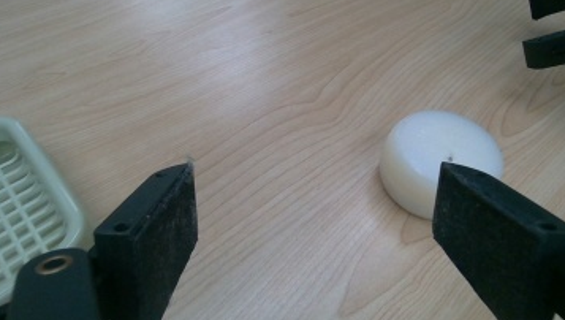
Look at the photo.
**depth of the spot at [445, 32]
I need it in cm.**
Its depth is about 33.5 centimeters.

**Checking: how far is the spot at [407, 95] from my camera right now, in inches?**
It's about 10.9 inches away.

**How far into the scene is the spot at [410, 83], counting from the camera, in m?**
Somewhere near 0.286 meters.

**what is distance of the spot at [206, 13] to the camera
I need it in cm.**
35.0 centimeters from the camera.

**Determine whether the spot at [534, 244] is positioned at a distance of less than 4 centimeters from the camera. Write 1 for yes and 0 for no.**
0

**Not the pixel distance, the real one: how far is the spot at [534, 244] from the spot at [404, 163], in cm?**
Somewhere around 12.9 centimeters.

